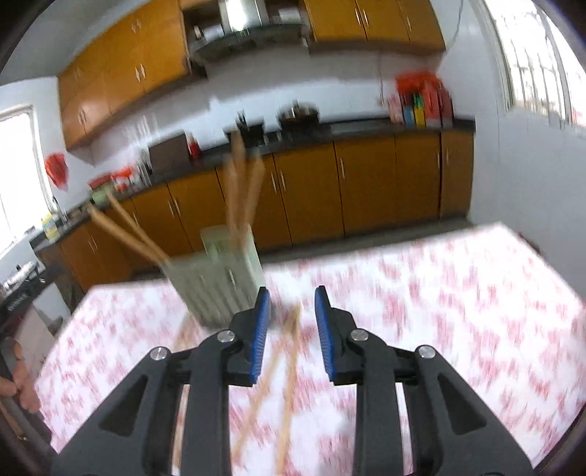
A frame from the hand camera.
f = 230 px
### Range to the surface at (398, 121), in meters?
1.544 m

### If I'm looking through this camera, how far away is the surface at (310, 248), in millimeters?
1596 mm

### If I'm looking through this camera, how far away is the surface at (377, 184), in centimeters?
137.5 cm

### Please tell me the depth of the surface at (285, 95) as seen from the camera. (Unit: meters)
1.551 m

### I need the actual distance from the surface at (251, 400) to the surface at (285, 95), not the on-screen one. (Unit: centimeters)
190.0 cm

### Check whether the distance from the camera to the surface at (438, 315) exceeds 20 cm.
yes

